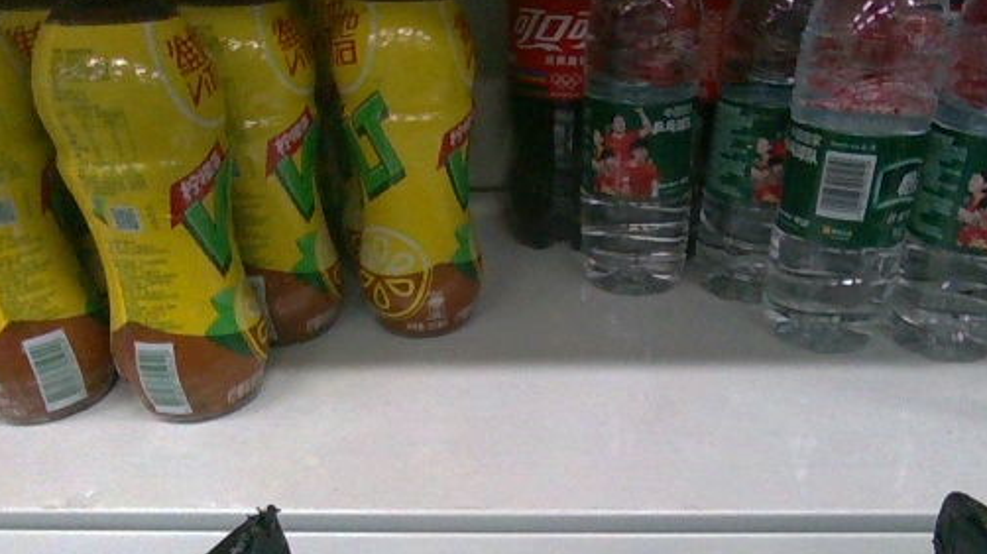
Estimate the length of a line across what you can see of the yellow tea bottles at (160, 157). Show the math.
Physical span ~ 6.3 cm
Endpoints: (67, 186), (227, 137)
Span in pixels = sqrt((227 - 67)**2 + (186 - 137)**2) = 167 px
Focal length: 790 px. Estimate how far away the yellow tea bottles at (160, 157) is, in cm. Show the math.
Distance = focal length * physical span / span in pixels = 790 * 6.3 / 167 = 29.8 cm
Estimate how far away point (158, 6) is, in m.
0.29
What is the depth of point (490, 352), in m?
0.42
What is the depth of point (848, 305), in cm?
40.6
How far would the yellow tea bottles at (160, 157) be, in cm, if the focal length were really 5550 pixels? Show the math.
Distance = focal length * physical span / span in pixels = 5550 * 6.3 / 167 = 209.4 cm
